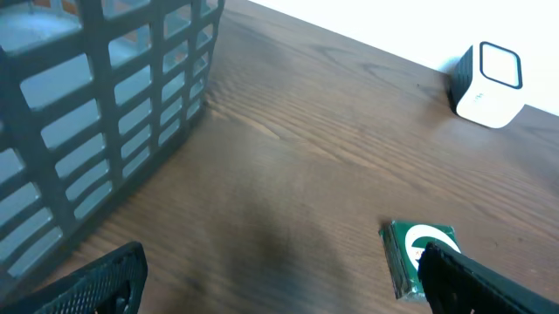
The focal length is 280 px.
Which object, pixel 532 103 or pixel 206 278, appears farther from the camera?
pixel 532 103

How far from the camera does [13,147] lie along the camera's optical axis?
0.101 m

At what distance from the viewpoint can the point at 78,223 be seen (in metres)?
0.172

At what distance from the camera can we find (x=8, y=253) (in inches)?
5.34

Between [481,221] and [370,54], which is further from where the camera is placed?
[370,54]

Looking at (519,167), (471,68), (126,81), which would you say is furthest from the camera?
(471,68)

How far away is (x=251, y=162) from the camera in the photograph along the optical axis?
0.290m

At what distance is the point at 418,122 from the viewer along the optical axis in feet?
1.375

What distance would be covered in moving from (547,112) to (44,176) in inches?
30.80

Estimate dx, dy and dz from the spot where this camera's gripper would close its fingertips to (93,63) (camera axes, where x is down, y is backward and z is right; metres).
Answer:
(-0.072, -0.018, -0.075)

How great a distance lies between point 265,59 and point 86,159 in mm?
326

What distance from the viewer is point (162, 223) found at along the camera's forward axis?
22.6 cm

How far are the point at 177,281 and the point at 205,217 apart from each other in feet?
0.177

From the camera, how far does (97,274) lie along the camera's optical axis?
0.244ft

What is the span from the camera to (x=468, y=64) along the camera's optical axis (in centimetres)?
46.0

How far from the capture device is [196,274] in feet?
0.682

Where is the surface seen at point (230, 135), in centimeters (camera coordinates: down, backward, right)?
(-2.4, -30.7, -5.6)

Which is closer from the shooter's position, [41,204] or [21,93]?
[21,93]

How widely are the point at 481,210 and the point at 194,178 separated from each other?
325 millimetres

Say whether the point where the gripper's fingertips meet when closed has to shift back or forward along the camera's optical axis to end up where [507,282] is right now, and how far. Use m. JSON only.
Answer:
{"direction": "back", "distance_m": 0.029}

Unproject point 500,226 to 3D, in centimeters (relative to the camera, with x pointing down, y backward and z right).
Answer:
(7.8, -32.0, 24.8)

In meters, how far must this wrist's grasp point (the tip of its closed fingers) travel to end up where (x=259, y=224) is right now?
0.155

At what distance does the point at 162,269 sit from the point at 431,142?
0.366 meters

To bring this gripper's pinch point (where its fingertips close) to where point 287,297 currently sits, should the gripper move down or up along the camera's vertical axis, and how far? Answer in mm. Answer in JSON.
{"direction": "down", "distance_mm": 72}

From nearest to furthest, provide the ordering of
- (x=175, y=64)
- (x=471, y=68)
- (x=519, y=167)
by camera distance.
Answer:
1. (x=175, y=64)
2. (x=519, y=167)
3. (x=471, y=68)

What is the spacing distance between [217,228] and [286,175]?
0.295 ft

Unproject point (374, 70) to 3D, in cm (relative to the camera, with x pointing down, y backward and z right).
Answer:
(-15.3, -49.4, 16.1)
